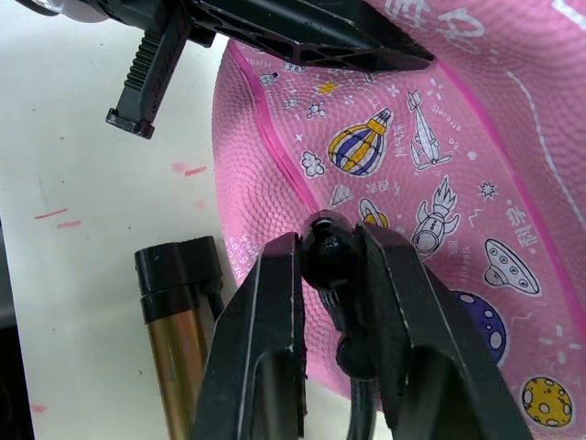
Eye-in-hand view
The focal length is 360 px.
dist point (91,172) to point (258,217) (millimetres) = 162
point (104,302) range from camera (millimetres) = 220
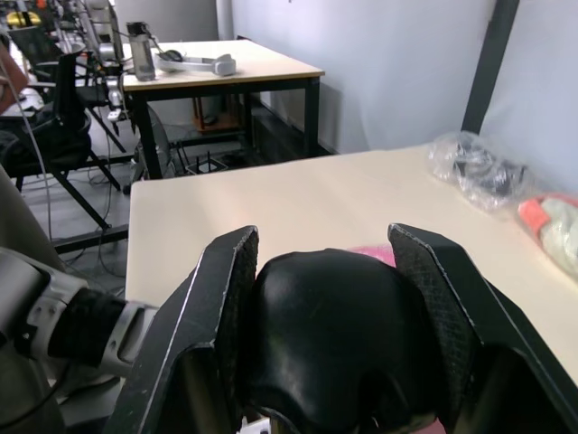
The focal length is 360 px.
dist the bottle near (141,50) to point (64,306) (millimetres) = 1178
the bottle near (141,50) range from camera (millimetres) = 1210
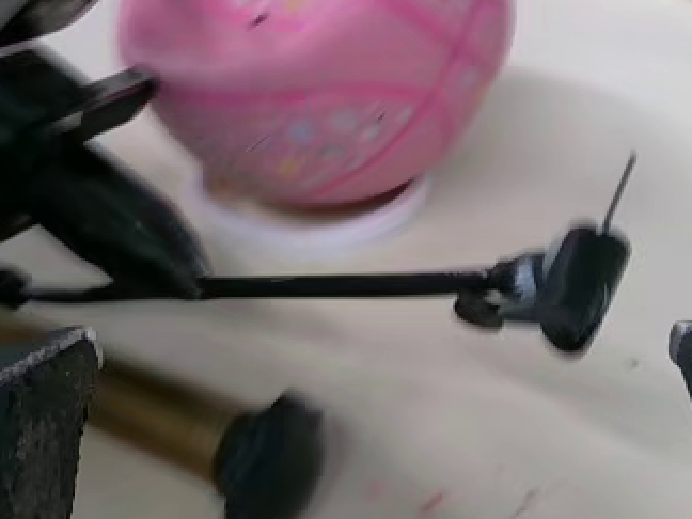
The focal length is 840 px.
dist the small black fitting near (575,282) to point (75,246) (millimetres) = 162
the small black fitting near (575,282) range from camera (millimetres) = 207
